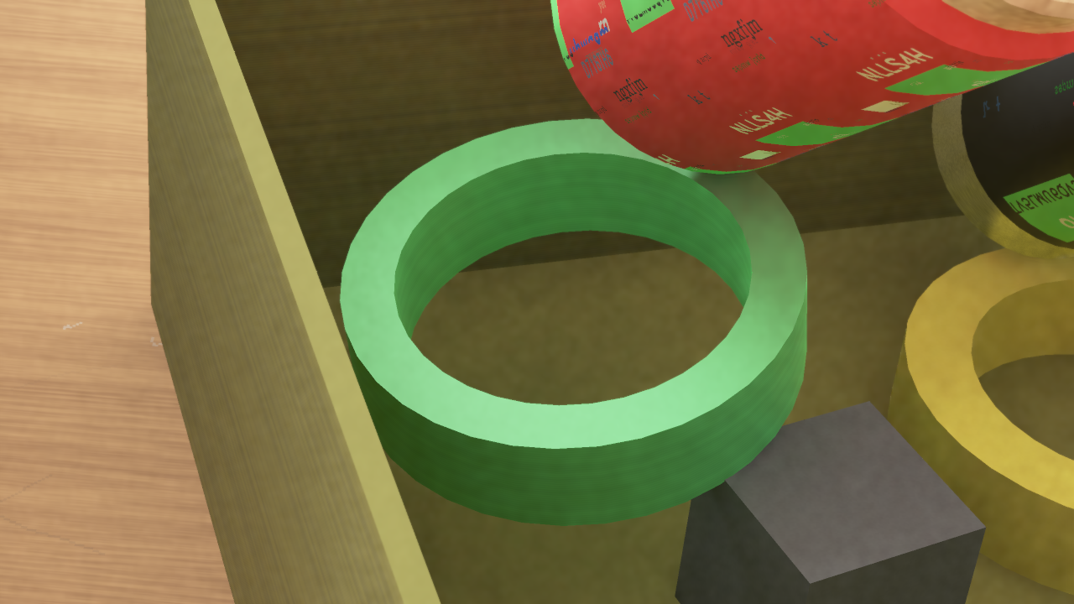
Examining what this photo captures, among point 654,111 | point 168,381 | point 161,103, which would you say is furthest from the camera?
point 168,381

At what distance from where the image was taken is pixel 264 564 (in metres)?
0.458

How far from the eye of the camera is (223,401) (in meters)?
0.486

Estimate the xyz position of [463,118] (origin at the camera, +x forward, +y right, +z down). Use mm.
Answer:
(571, -18, -45)

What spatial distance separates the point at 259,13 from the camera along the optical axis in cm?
53.6

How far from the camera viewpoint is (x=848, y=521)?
0.473 metres

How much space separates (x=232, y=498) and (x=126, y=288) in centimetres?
11.6

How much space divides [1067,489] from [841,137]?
0.341 ft

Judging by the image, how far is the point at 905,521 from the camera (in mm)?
474

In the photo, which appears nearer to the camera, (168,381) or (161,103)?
(161,103)

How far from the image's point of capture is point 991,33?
0.388m

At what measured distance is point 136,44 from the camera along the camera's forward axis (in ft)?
2.233

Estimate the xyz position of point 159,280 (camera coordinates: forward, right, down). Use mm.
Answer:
(562, -91, -5)

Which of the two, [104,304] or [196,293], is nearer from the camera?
[196,293]

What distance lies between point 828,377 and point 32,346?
0.644 ft

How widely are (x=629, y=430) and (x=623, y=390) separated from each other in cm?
10.8

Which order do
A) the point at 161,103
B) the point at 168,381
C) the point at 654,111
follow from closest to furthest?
the point at 654,111
the point at 161,103
the point at 168,381

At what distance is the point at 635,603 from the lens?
1.672 ft

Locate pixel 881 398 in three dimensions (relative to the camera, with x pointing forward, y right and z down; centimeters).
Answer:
(57.4, 8.5, 2.4)

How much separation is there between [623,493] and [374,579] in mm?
119

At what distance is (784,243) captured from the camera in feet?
1.619

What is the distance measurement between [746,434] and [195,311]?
12.6cm

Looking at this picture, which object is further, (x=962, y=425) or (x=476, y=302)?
(x=476, y=302)
